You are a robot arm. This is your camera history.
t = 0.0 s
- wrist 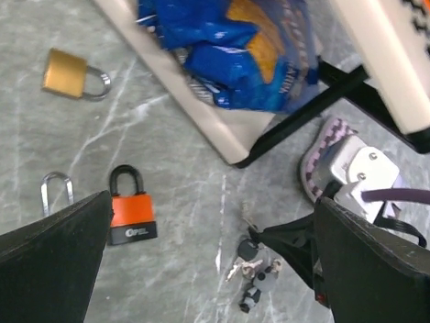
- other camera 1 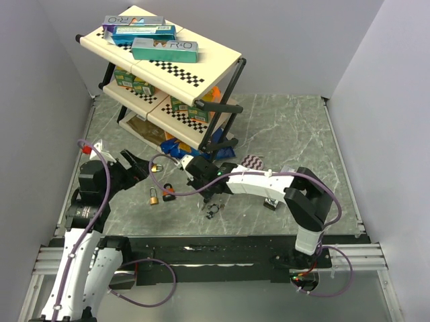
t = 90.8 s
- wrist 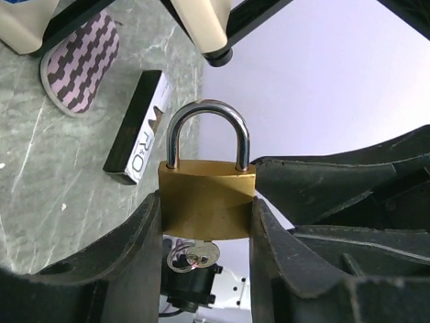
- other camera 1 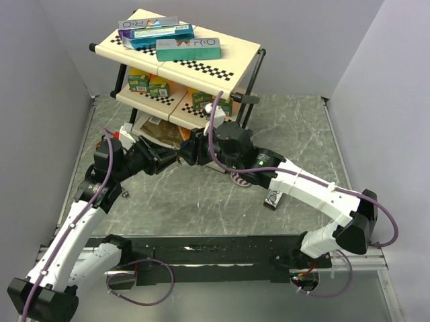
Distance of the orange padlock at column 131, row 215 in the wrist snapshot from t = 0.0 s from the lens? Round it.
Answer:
13 in.
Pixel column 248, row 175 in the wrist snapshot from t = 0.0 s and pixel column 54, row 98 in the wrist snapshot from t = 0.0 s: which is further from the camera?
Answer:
Pixel column 248, row 175 in the wrist snapshot from t = 0.0 s.
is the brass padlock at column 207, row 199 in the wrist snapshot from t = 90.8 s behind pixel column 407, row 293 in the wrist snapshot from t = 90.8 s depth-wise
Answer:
Yes.
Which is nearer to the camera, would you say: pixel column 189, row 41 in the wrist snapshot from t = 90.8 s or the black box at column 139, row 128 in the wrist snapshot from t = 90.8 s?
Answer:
The black box at column 139, row 128 in the wrist snapshot from t = 90.8 s.
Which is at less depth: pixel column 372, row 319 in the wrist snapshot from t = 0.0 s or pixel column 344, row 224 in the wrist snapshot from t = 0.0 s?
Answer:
Pixel column 372, row 319 in the wrist snapshot from t = 0.0 s.
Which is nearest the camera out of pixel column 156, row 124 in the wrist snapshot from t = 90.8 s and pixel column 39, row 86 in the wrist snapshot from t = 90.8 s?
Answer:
Pixel column 39, row 86 in the wrist snapshot from t = 90.8 s.
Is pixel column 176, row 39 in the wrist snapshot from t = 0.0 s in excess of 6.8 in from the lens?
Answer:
Yes.
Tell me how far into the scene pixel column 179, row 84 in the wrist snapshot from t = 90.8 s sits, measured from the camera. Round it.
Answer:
29 in.
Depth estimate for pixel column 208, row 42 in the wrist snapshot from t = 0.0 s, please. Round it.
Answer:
12 in.
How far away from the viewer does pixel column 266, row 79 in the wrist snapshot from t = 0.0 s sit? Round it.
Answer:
13 in.
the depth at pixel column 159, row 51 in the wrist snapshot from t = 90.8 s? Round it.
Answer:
25 in.
